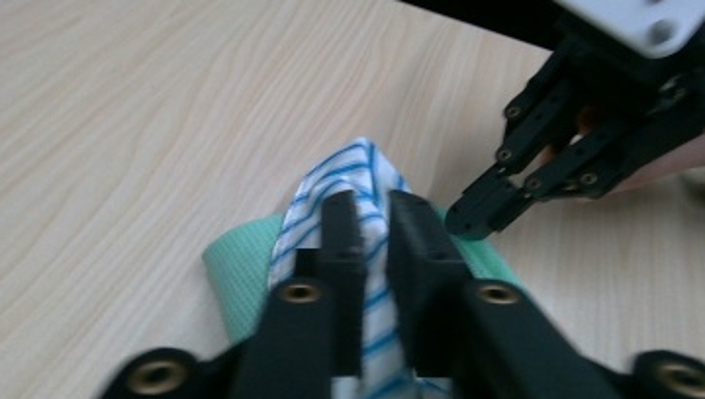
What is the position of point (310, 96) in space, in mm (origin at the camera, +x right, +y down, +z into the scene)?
(-30, -73, 302)

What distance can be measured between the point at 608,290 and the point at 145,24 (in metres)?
0.367

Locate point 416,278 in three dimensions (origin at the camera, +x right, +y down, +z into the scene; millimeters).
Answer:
(12, 15, 80)

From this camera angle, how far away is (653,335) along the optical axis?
0.759 feet

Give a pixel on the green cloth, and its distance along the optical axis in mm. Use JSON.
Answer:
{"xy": [235, 266], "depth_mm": 198}

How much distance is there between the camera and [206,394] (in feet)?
0.185

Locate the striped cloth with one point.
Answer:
(351, 173)

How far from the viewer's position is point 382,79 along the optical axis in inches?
12.84

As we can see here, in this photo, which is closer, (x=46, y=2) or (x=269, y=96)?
(x=269, y=96)

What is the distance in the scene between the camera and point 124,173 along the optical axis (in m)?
0.240

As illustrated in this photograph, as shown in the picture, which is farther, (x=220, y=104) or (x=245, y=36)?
(x=245, y=36)

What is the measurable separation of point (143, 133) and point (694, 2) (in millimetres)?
265

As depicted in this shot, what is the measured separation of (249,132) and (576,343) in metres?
0.222

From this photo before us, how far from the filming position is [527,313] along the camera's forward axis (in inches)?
2.64

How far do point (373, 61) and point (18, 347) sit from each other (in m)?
0.285

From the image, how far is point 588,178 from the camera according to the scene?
0.627 feet

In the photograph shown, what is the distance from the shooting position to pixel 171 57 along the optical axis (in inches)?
12.00

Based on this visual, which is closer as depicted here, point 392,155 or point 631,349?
point 631,349

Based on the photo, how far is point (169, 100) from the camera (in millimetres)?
279
